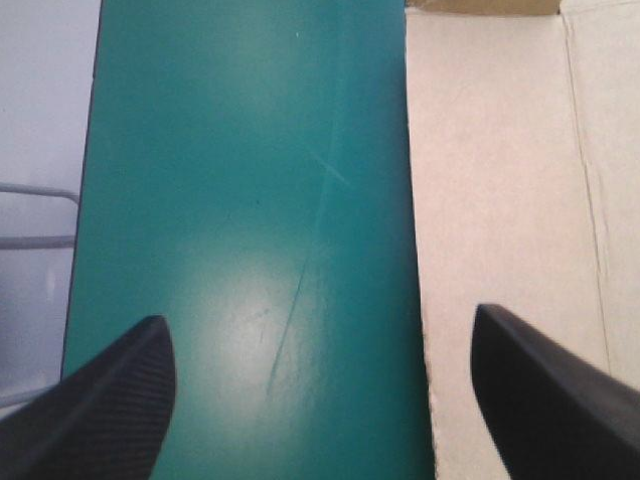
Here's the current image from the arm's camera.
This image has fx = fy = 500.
distance from camera to the spot at pixel x=154, y=32? (in inches) No need to be exact.
15
What is the depth value of the spot at pixel x=594, y=46? (in inches) No need to be exact.
12
What's the spatial distance between the spot at pixel x=138, y=203 and the spot at pixel x=87, y=370? (in inches) No need to be exact.
11
Distance of the spot at pixel x=241, y=292 from the lens? (in inches) No need to be exact.
13
The spot at pixel x=108, y=142 or the spot at pixel x=87, y=370: which one is nearer the camera?
spot at pixel x=87, y=370
Distance of the spot at pixel x=228, y=287 from the lens? (in inches) No need to be exact.
13
